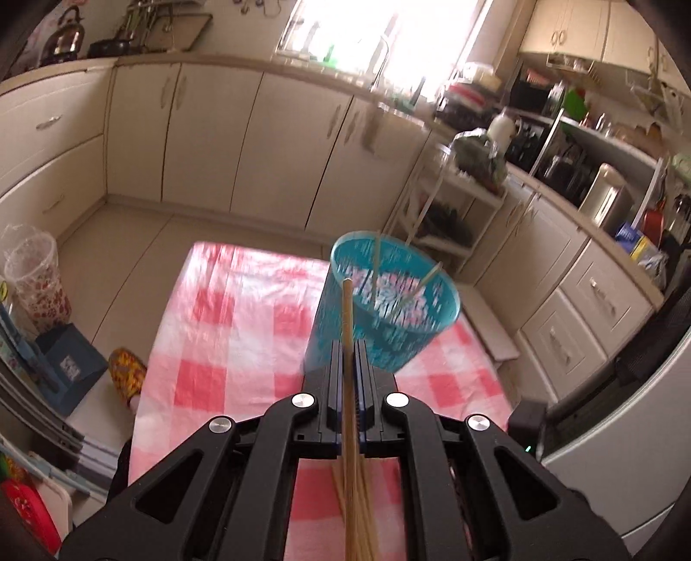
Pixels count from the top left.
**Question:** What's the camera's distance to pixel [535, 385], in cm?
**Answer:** 71.1 centimetres

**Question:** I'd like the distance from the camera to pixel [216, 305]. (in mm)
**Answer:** 323 millimetres

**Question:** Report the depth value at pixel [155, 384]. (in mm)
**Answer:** 208 millimetres

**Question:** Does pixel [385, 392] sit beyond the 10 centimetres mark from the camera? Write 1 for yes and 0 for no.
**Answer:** 0

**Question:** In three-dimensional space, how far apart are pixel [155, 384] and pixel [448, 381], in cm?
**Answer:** 39.5 centimetres

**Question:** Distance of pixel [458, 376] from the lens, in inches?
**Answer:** 15.1 inches

